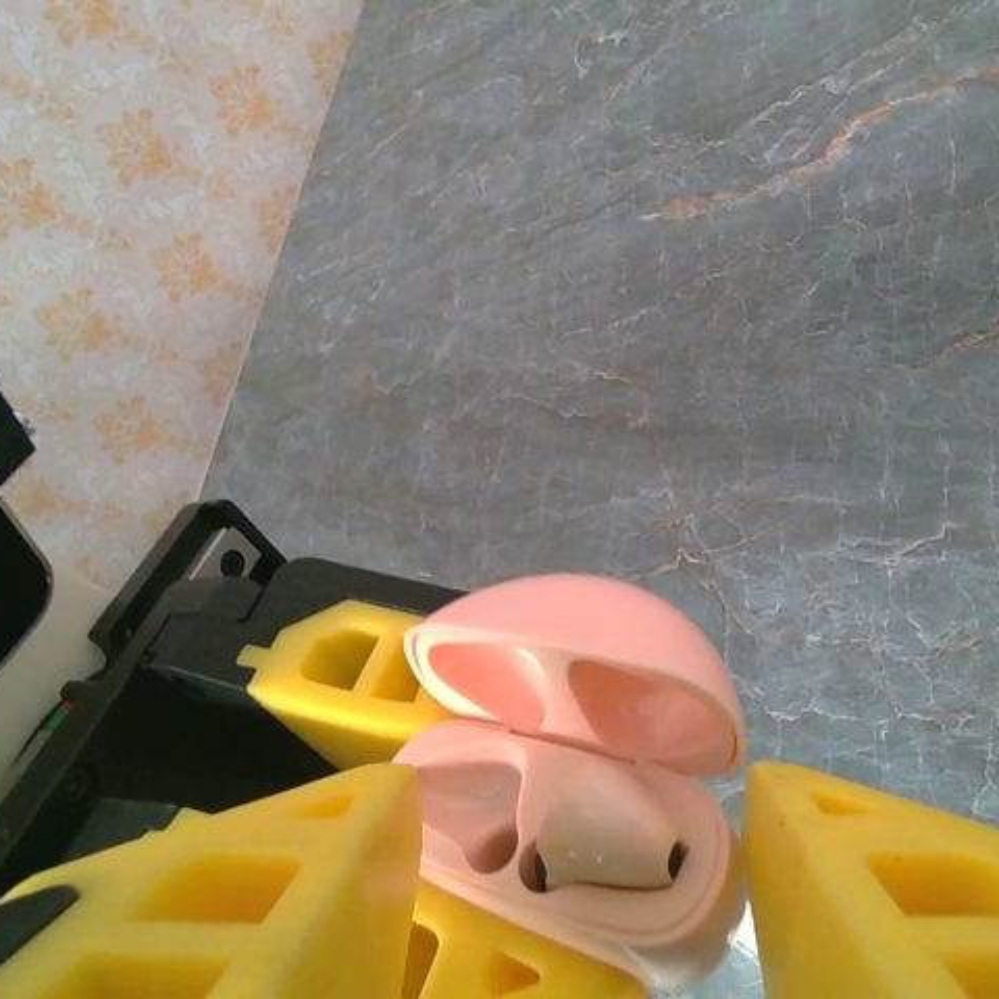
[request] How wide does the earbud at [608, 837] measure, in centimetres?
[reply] 1.6 centimetres
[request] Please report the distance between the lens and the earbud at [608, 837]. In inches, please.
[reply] 3.7 inches
